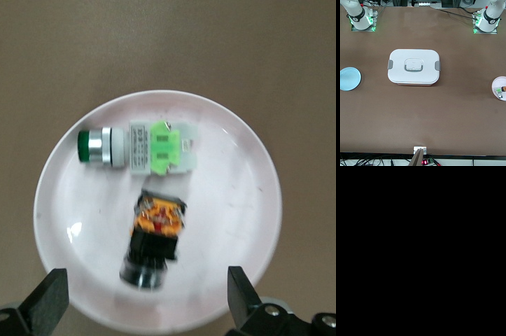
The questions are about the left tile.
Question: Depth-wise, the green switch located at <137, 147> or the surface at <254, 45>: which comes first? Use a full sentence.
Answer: Between the green switch located at <137, 147> and the surface at <254, 45>, the one that comes first in depth is the green switch located at <137, 147>.

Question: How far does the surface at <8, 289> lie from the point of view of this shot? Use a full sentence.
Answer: The surface at <8, 289> lies at roughly 0.208 meters from the camera.

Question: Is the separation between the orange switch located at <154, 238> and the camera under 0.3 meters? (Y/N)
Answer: Y.

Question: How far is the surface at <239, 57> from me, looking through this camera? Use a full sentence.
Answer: From the lens, the surface at <239, 57> is about 0.216 meters away.

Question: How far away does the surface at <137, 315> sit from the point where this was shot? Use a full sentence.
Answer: The surface at <137, 315> lies at roughly 0.216 meters from the camera.

